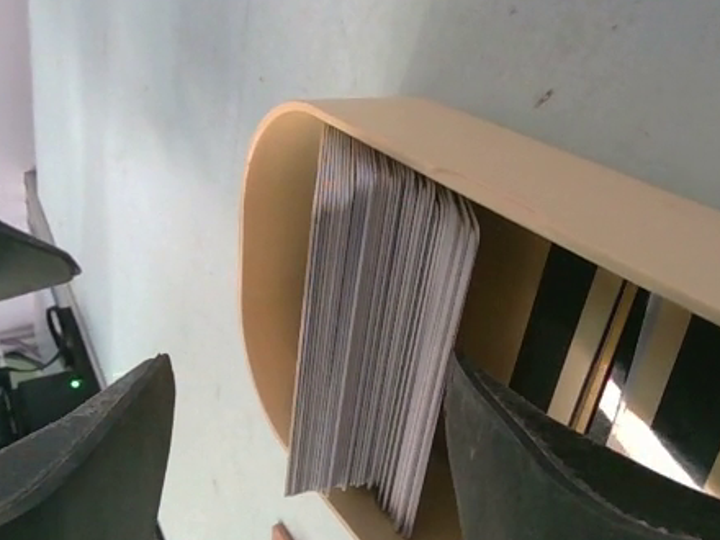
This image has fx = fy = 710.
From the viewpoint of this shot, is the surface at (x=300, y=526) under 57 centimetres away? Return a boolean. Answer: true
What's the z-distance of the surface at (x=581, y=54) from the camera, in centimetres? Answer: Approximately 15.1 centimetres.
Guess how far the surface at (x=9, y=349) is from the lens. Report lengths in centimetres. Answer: Maybe 91.8 centimetres.
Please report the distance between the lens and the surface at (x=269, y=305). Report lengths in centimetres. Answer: 20.0 centimetres or so.
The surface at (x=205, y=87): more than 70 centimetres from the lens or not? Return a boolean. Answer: false
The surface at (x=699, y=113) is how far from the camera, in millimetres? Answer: About 132 millimetres.
